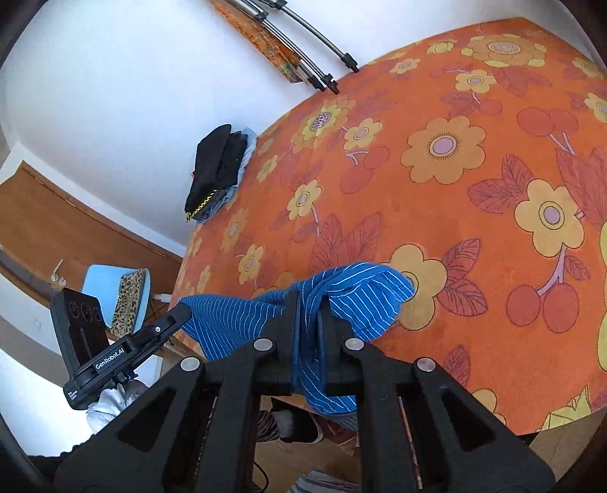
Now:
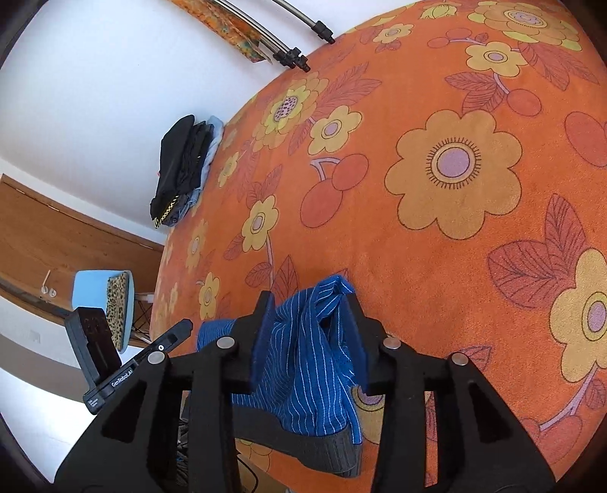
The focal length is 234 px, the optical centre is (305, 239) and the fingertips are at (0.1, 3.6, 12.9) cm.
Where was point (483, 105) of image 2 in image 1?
[463, 112]
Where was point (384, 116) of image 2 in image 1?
[398, 123]
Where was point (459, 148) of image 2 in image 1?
[447, 137]
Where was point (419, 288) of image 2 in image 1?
[426, 212]
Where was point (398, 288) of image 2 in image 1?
[413, 214]
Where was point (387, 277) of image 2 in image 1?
[405, 210]
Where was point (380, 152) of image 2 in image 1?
[397, 144]
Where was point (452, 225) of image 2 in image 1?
[443, 177]
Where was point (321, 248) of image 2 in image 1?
[357, 204]
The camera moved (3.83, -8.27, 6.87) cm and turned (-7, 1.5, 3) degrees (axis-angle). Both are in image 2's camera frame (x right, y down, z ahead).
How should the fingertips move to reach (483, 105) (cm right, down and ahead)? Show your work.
In image 1: (463, 112)
Lens distortion: too large to triangulate
Estimated depth ≈ 11.8 cm
Right of the camera ≈ 13.7 cm
Down from the camera ≈ -10.3 cm
From the fingertips = (right, down, depth) − fingertips = (13.7, -10.3, 11.8) − (0.1, 3.6, 12.9) = (13.6, -13.9, -1.1) cm
Would the fingertips close on that exact spot? no
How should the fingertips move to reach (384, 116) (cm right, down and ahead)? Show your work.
In image 1: (398, 123)
Lens distortion: too large to triangulate
Estimated depth ≈ 18.6 cm
Right of the camera ≈ 7.3 cm
Down from the camera ≈ -11.3 cm
From the fingertips = (right, down, depth) − fingertips = (7.3, -11.3, 18.6) − (0.1, 3.6, 12.9) = (7.2, -14.9, 5.7) cm
Would the fingertips close on that exact spot? no
